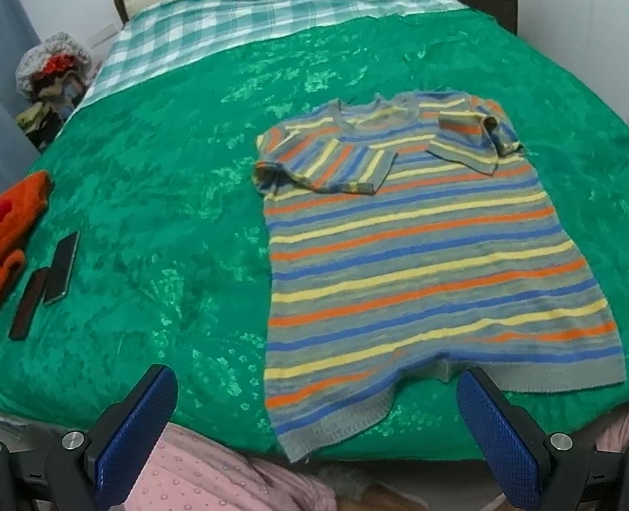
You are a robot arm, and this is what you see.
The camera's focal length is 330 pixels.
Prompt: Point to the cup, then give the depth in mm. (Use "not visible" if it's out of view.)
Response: not visible

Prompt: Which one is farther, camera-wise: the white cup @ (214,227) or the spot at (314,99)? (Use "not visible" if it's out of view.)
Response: not visible

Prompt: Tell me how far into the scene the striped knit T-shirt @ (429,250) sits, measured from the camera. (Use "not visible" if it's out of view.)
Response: 350 millimetres

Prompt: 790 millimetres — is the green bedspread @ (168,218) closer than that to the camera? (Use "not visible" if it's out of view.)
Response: yes

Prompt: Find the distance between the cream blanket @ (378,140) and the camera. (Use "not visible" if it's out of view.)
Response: not visible

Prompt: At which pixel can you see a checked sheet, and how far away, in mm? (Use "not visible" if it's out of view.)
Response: (266,22), 1125 millimetres

